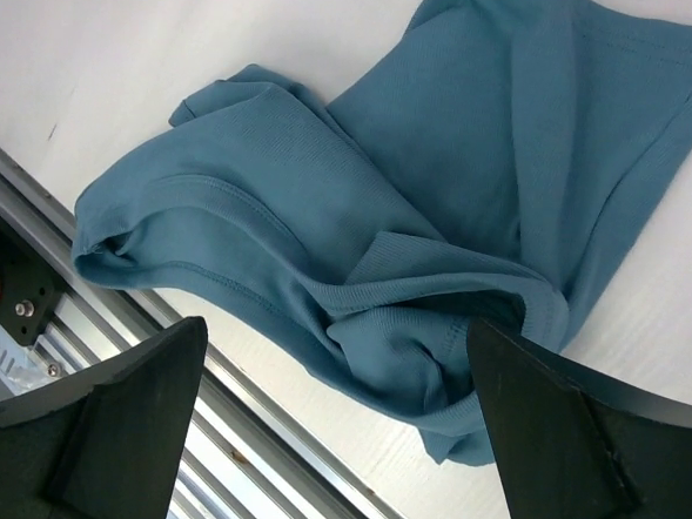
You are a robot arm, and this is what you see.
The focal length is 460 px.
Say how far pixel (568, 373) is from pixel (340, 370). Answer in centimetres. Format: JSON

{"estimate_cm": 17.5}

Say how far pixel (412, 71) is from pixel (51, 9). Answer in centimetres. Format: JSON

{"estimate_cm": 29.8}

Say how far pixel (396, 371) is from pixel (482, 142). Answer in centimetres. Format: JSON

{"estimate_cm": 13.1}

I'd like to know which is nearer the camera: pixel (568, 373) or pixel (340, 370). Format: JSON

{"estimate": "pixel (568, 373)"}

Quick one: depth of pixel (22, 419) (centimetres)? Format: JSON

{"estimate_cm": 6.9}

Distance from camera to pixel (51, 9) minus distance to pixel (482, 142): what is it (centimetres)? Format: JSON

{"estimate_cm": 10.6}

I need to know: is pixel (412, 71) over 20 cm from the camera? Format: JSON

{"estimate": true}

